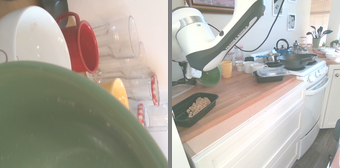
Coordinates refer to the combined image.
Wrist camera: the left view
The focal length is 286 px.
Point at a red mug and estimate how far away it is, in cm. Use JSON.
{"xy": [84, 45], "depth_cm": 50.0}
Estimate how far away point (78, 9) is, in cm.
65.4
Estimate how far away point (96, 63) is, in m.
0.510
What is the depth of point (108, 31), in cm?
57.0
